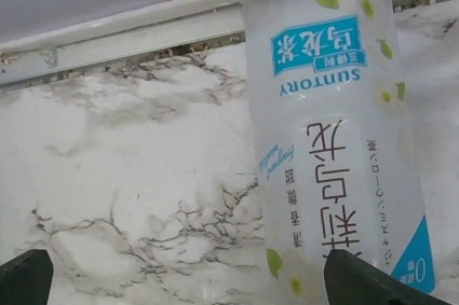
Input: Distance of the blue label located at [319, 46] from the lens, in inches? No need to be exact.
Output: Estimated at 7 inches.
